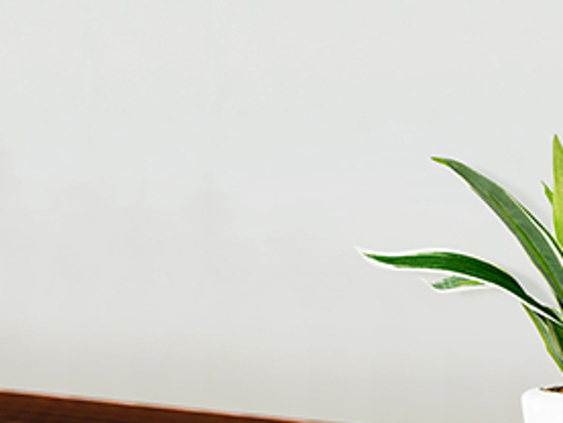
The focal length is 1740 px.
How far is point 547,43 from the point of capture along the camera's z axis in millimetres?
4557

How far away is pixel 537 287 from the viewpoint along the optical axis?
4621 millimetres

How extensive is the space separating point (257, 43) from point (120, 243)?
80 centimetres

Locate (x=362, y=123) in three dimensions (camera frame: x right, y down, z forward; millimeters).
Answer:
(226, -247, 4939)

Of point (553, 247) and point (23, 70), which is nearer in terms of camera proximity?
point (553, 247)

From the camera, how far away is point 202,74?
5277 mm

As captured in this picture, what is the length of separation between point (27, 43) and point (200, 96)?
67 cm

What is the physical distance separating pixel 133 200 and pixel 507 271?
132 centimetres

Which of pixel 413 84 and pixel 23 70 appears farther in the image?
pixel 23 70

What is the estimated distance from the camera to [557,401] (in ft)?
13.8

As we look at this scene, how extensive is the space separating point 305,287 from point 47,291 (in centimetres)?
97

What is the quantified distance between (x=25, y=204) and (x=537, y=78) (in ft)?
6.13

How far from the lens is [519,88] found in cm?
462

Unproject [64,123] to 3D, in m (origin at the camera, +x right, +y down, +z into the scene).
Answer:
(-0.64, -0.27, 5.60)

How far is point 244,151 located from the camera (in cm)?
519

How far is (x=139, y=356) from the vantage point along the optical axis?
18.1ft

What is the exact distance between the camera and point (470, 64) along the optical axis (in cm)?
471

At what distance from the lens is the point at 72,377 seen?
18.6 ft

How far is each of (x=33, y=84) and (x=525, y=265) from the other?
1799mm

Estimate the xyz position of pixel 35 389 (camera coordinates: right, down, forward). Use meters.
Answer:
(-0.75, 0.56, 5.77)
